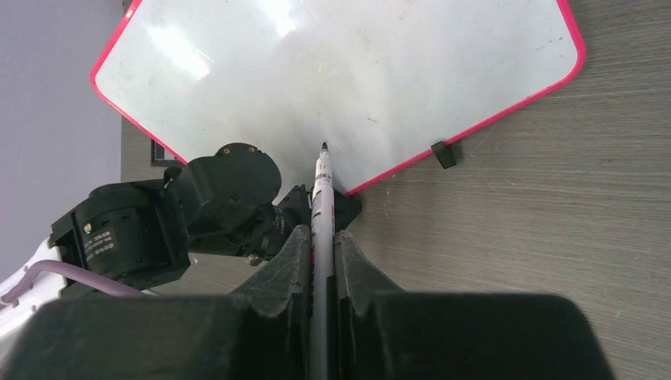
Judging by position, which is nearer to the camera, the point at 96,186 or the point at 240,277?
the point at 240,277

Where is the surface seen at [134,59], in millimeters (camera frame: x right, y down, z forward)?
(-205, -140, 352)

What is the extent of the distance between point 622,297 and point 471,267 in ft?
0.43

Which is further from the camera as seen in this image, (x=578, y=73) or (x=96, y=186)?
(x=96, y=186)

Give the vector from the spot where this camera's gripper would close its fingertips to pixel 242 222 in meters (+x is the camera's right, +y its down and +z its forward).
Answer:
(-0.069, 0.005, 0.127)

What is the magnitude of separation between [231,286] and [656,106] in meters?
0.61

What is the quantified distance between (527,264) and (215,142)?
0.37m

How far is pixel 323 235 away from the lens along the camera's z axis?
0.438 feet

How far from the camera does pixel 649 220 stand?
0.968ft

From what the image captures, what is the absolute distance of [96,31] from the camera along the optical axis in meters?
0.83

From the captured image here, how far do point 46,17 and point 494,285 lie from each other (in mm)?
1018

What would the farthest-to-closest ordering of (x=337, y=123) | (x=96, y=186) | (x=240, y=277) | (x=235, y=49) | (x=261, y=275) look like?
1. (x=96, y=186)
2. (x=240, y=277)
3. (x=337, y=123)
4. (x=235, y=49)
5. (x=261, y=275)

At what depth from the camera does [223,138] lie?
40.6cm

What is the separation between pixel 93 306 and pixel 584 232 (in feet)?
1.28

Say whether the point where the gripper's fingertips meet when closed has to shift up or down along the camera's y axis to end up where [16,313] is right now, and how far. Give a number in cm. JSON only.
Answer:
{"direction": "down", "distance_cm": 7.6}

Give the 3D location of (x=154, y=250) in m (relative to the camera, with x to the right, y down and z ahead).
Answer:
(-0.137, 0.044, 0.265)

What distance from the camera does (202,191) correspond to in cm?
23.6

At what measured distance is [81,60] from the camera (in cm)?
81.1

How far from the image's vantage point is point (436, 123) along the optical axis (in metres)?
0.35

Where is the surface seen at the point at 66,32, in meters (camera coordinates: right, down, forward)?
(-0.612, -0.374, 0.781)

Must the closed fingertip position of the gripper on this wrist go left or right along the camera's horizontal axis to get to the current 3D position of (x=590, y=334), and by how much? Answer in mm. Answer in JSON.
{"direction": "right", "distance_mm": 28}

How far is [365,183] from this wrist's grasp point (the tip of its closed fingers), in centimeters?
27.5

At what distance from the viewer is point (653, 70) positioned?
0.951 ft

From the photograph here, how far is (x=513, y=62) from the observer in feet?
0.96

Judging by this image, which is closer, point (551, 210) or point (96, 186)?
point (551, 210)

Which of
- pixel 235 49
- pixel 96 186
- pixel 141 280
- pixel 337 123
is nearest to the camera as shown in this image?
pixel 141 280

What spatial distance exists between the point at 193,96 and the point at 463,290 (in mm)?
369
